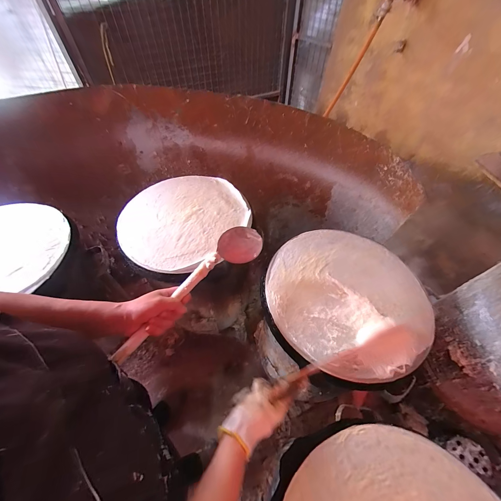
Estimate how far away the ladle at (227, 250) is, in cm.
45.9
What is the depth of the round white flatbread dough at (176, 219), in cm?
71.1
